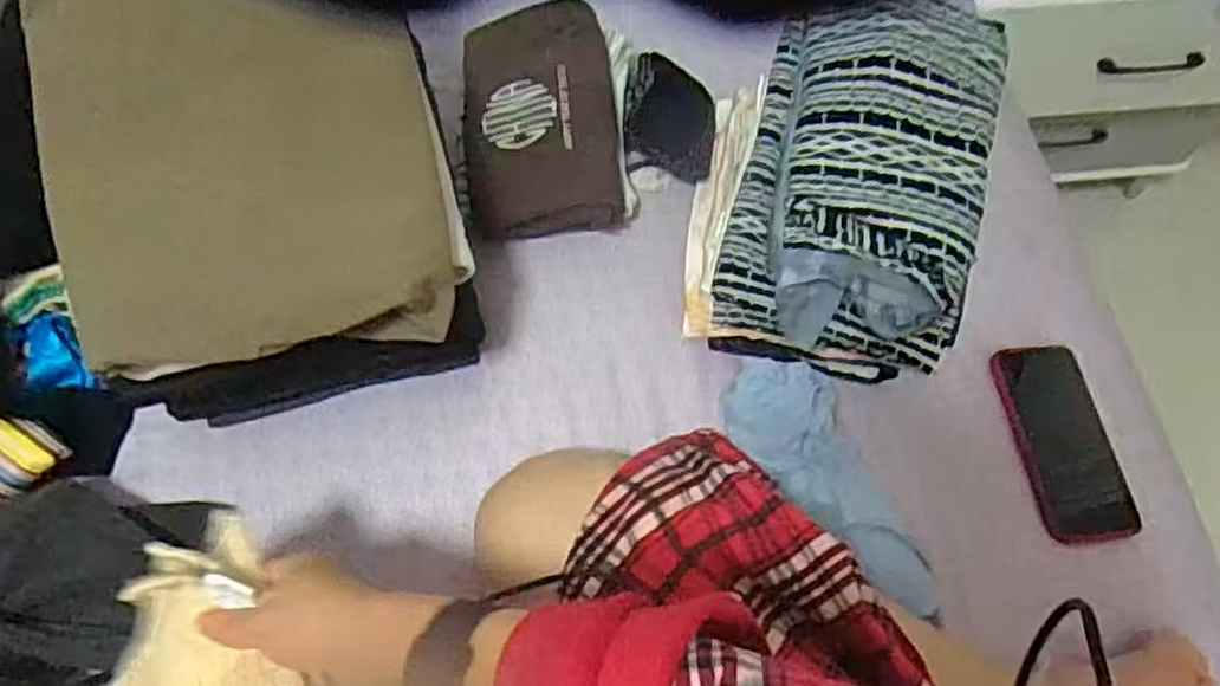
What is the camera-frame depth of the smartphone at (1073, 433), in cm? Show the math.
Opposite edges: (1024, 347), (1100, 542)
Real size parallel to the image plane ~ 16.9 cm
Apparent size = sqrt((1100 - 1024)**2 + (542 - 347)**2) = 209 px
Focal length ~ 850 px
Distance = focal length * real size / apparent size = 850 * 16.9 / 209 = 68.7 cm
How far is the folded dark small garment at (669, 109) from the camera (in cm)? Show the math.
Opposite edges: (669, 58), (669, 174)
Real size parallel to the image plane ~ 10.6 cm
Apparent size = 174 - 58 = 116 px
Distance = focal length * real size / apparent size = 850 * 10.6 / 116 = 77.7 cm
